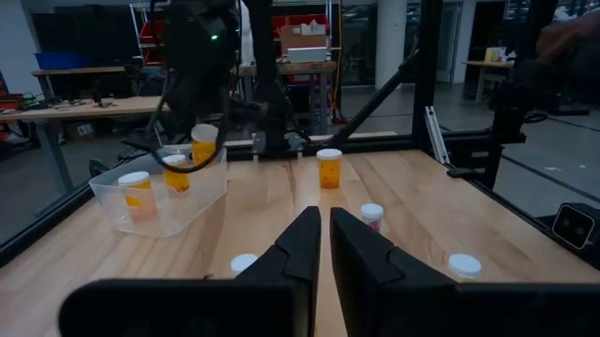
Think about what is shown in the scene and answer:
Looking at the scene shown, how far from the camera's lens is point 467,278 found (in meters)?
0.265

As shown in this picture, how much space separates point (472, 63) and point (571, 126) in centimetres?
163.8

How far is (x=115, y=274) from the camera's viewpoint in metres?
0.367

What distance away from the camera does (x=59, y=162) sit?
259.4 centimetres

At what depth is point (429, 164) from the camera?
67.4cm

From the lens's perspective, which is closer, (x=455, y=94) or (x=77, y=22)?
(x=77, y=22)

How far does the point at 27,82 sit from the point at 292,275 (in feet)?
19.613

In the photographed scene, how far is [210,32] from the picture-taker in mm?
351

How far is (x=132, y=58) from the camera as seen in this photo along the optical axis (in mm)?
4795

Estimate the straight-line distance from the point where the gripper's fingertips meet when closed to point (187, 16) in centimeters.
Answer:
33.2

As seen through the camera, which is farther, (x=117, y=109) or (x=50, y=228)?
(x=117, y=109)

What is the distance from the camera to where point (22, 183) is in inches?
116.21

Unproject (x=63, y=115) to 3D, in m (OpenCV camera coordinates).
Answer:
(-1.740, -0.408, 2.187)

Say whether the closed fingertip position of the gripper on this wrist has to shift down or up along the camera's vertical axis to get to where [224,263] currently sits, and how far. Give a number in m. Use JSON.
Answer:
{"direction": "down", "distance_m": 0.097}

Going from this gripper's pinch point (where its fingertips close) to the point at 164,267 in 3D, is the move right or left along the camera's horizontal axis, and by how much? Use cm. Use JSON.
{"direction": "left", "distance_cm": 18.2}

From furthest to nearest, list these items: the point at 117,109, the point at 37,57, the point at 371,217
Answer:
the point at 37,57, the point at 117,109, the point at 371,217

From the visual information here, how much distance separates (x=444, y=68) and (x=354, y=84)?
161.2 centimetres

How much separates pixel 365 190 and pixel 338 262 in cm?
48.3

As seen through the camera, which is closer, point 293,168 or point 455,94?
point 293,168

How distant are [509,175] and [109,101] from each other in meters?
3.608

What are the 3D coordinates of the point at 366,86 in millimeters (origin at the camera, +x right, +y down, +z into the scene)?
(1093, -1451, 5175)

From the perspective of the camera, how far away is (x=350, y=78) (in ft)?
16.650

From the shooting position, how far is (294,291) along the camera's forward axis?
0.037m

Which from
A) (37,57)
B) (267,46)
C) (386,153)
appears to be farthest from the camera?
(37,57)

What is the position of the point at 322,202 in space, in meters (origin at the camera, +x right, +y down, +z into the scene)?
(0.036, 0.054, 0.525)

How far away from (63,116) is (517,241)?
108.13 inches

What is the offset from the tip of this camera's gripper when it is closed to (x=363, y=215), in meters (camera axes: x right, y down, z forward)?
(0.065, 0.035, 0.262)
